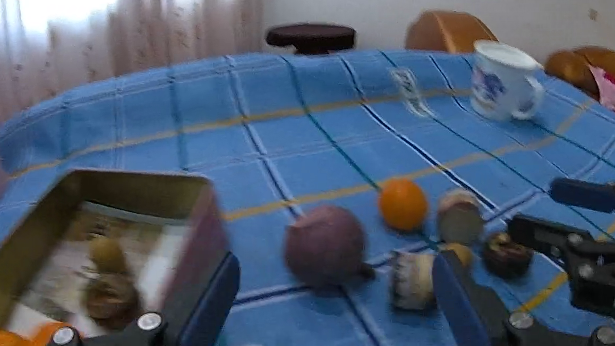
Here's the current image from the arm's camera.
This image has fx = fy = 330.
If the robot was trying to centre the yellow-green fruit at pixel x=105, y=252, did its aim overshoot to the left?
no

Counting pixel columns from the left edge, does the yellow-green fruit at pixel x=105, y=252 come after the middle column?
no

